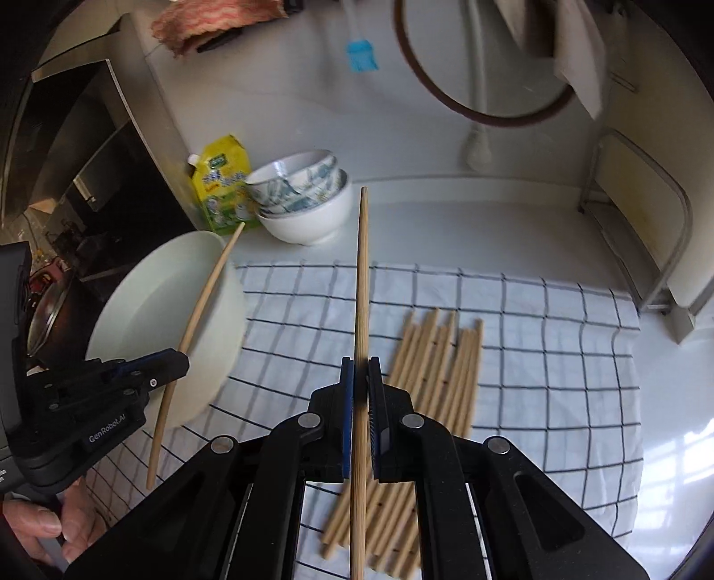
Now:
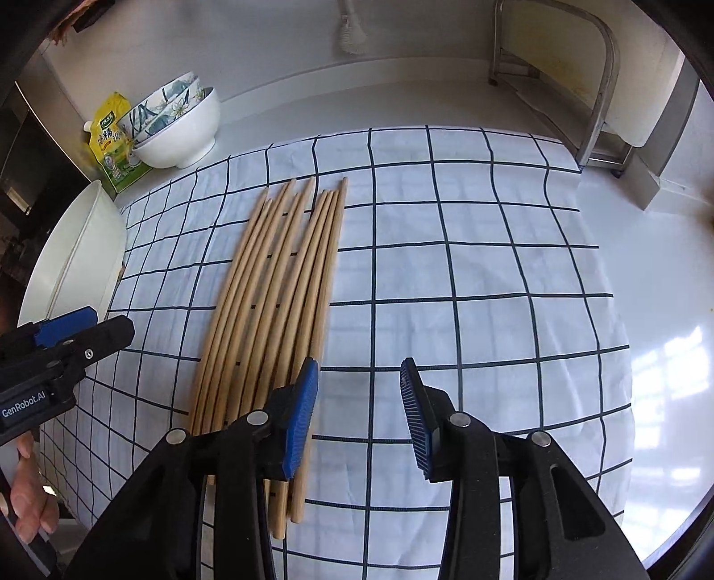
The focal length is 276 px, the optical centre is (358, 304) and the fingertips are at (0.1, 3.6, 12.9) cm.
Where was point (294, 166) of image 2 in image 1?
[439, 297]
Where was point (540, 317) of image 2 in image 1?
[593, 442]
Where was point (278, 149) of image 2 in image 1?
[426, 276]
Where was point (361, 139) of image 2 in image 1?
[496, 287]
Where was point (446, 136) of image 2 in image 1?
[557, 295]
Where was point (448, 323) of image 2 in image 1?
[541, 445]
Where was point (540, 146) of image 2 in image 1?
[617, 305]
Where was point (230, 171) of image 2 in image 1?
[376, 281]
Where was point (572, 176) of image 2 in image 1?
[634, 332]
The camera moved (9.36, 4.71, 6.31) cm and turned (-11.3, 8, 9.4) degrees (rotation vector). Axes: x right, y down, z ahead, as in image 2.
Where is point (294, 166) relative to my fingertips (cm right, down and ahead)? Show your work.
Same point in image 1: (439, 297)
Lens distortion: too large to triangulate
Estimated depth ≈ 21.1 cm
Right of the camera ≈ -5.5 cm
Down from the camera ≈ -11.8 cm
From the fingertips = (right, down, depth) − fingertips = (-5.5, -11.8, 21.1) − (0.1, 3.6, 12.9) = (-5.6, -15.4, 8.2) cm
Between the fingers? no
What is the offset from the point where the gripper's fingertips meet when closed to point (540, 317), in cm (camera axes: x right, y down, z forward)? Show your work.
Same point in image 1: (593, 442)
Lens distortion: too large to triangulate
Estimated depth ≈ 13.7 cm
Right of the camera ≈ 10.8 cm
Down from the camera ≈ 0.8 cm
From the fingertips = (right, down, depth) − fingertips = (10.8, 0.8, 13.7) − (0.1, 3.6, 12.9) = (10.7, -2.8, 0.8) cm
Between the fingers? no
